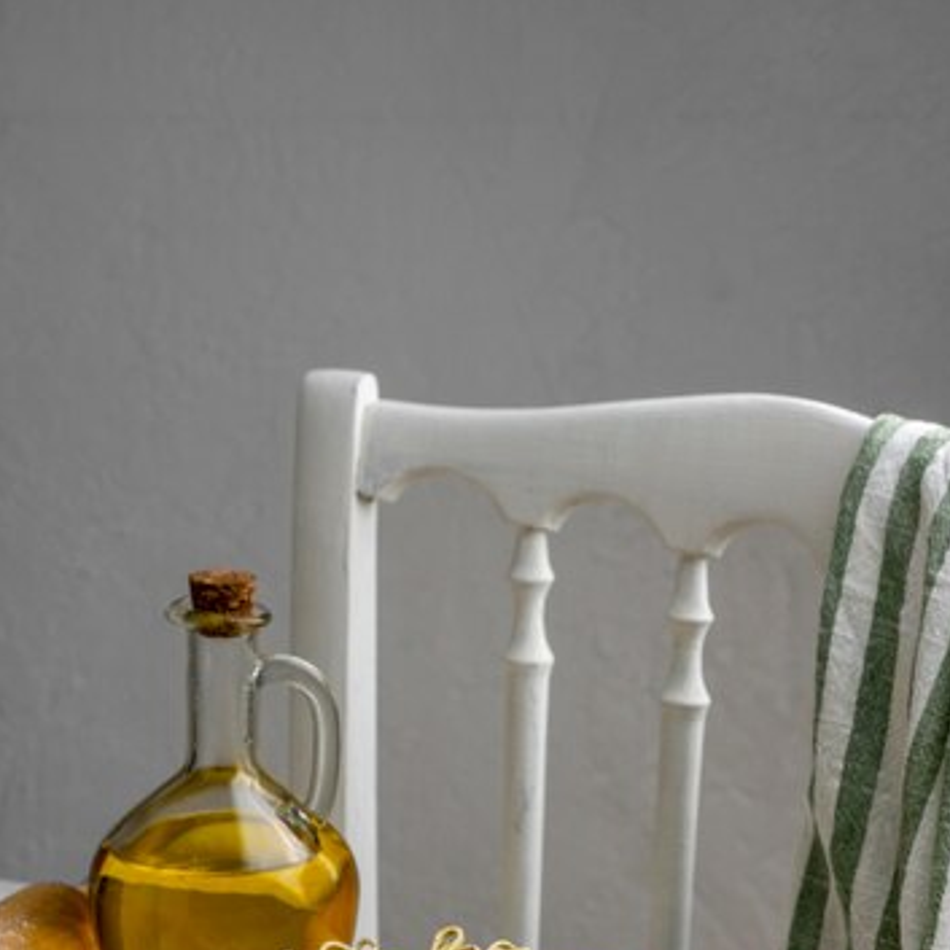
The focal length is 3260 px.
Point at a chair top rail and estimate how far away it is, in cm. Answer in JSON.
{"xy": [633, 458], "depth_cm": 169.1}
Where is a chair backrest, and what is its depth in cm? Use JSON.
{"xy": [536, 496], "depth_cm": 173.2}
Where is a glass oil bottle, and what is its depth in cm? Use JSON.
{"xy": [224, 830], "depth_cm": 147.3}
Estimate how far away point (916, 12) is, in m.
2.055
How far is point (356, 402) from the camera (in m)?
1.778
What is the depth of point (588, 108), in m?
2.179
